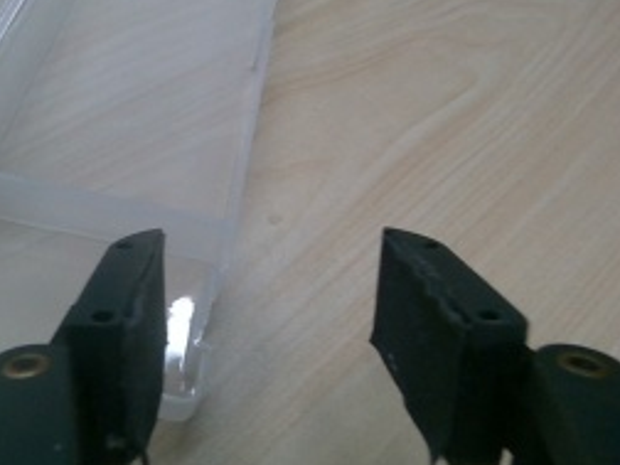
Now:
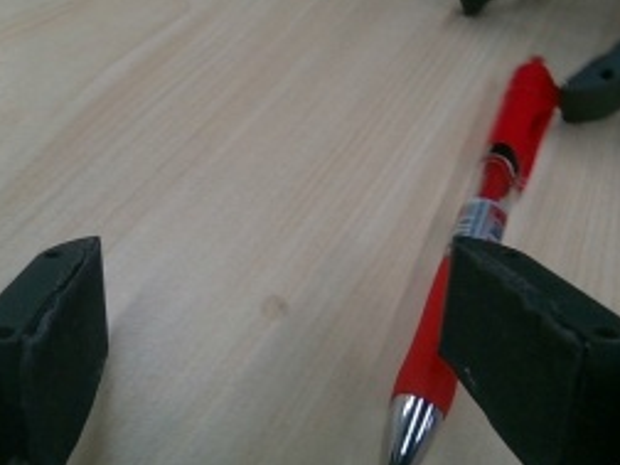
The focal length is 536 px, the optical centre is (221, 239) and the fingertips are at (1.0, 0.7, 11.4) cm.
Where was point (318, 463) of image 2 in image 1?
out of view
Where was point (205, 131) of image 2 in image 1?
[494, 212]
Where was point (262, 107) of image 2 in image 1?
[545, 197]
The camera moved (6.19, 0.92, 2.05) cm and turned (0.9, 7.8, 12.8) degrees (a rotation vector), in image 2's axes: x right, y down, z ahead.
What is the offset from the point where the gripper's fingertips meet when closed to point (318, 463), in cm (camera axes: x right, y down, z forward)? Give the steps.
Match in image 1: out of view, so can't triangulate
Estimated depth ≈ 10.7 cm
Right of the camera = (x − centre x) × depth / focal length = (318 − 221) × 10.7 / 536 = 1.9 cm
Down from the camera = (y − centre y) × depth / focal length = (463 − 239) × 10.7 / 536 = 4.5 cm
From the fingertips = (right, down, depth) − fingertips = (1.9, 4.5, 10.7) − (1.0, 0.7, 11.4) = (0.9, 3.8, -0.7) cm
Between the fingers? no
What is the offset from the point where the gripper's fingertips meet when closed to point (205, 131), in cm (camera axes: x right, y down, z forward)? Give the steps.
Match in image 1: (494, 212)
Lens distortion: small
Without the rotation = (494, 212) rotated by (-0.9, -7.8, -12.8) degrees = (397, 173)
Shift in x = 397 − 205 = 192 px
Pixels from centre = 397 − 221 = 176 px
Depth = (focal length × move right − pixels from centre × move ahead) / shift = (536 × 6.19 − 176 × 2.05) / 192 = (3317.84 − 360.8) / 192 = 2957.04 / 192 = 15.4 cm
Right of the camera = (x − centre x) × depth / focal length = (205 − 221) × 15.4 / 536 = -0.5 cm
Down from the camera = (y − centre y) × depth / focal length = (131 − 239) × 15.4 / 536 = -3.1 cm
From the fingertips = (right, down, depth) − fingertips = (-0.5, -3.1, 15.4) − (1.0, 0.7, 11.4) = (-1.5, -3.8, 4.0) cm
Between the fingers? no
